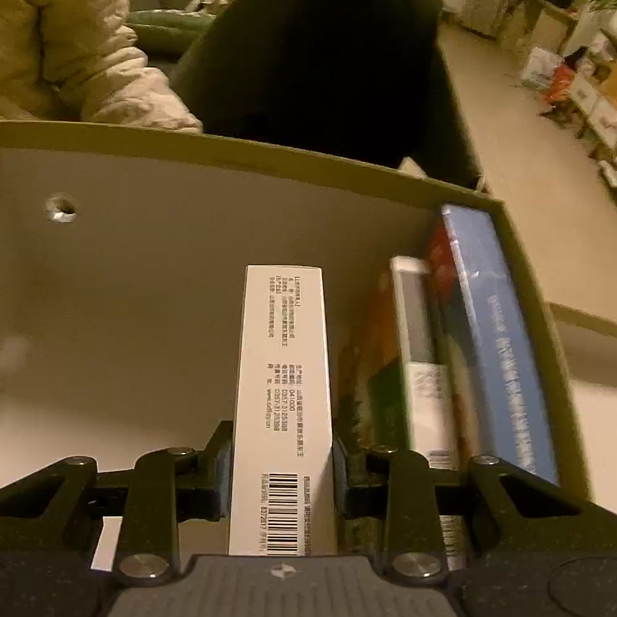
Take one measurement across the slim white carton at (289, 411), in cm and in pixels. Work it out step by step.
Physical span ≈ 2.4 cm
Opposite edges: (235, 409), (332, 413)
Apparent span = √((332 - 235)² + (413 - 409)²) = 97 px
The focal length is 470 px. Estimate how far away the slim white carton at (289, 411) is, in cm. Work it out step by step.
Distance = focal length × physical span / apparent span = 470 × 2.4 / 97 = 11.6 cm
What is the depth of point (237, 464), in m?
0.106
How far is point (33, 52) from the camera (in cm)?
37.0
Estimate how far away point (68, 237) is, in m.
0.217
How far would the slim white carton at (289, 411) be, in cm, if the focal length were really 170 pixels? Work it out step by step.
Distance = focal length × physical span / apparent span = 170 × 2.4 / 97 = 4.2 cm
